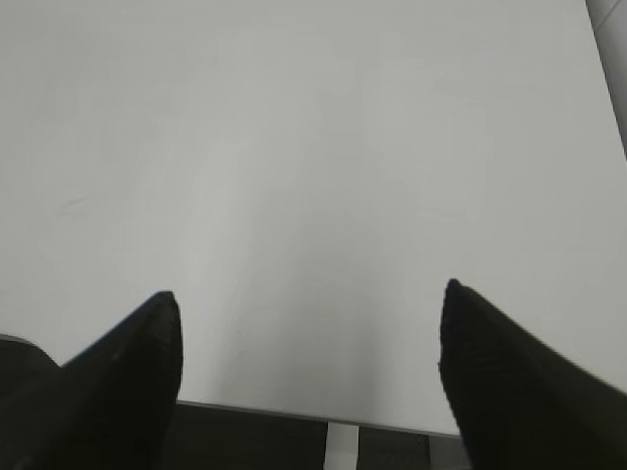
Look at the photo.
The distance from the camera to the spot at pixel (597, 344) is 0.361 meters.
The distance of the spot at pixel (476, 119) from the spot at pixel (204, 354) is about 0.305 meters.
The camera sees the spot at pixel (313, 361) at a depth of 0.327 meters.
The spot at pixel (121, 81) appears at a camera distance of 0.404 meters.
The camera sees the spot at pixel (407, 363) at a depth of 0.335 meters.
